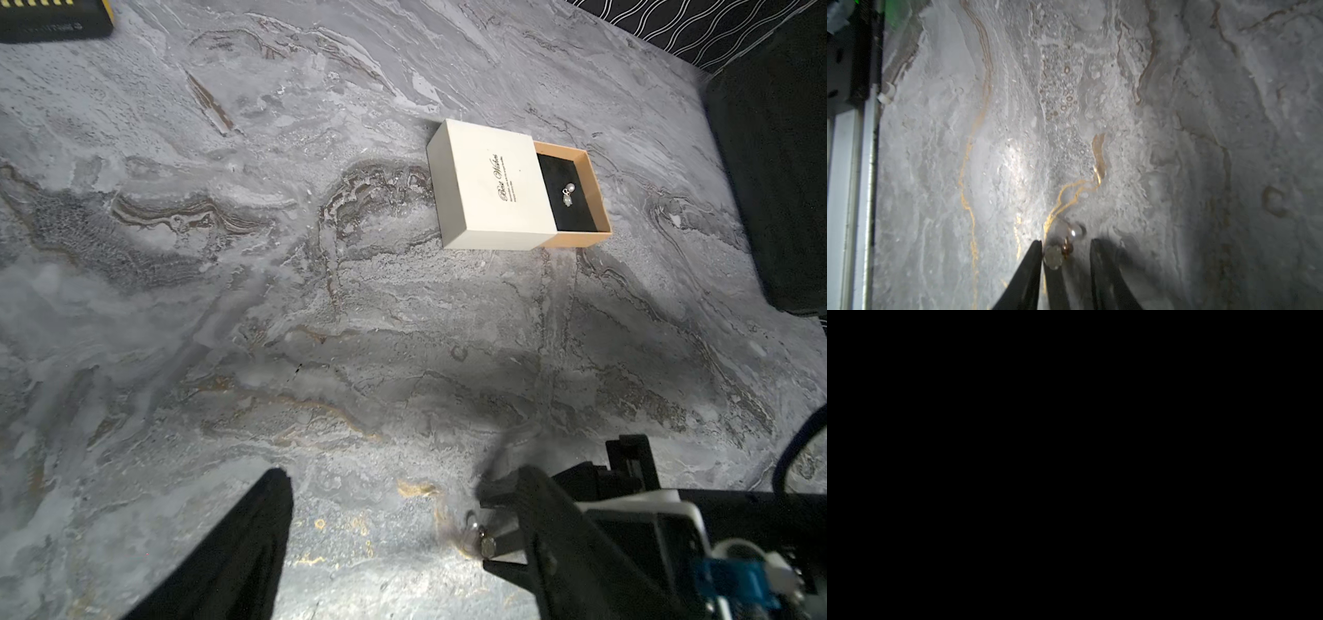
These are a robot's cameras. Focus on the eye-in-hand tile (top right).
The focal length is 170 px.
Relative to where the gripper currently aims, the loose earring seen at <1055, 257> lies 8 mm to the left and 7 mm down.
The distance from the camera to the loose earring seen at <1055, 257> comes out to 99 mm.
